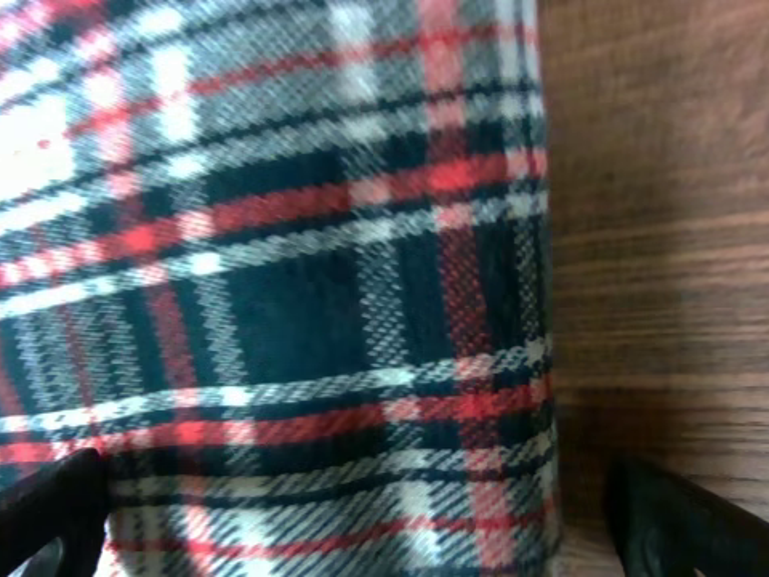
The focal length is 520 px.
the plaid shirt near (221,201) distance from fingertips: 0.055 metres
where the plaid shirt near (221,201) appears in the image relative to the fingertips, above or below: above
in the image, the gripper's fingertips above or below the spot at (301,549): above
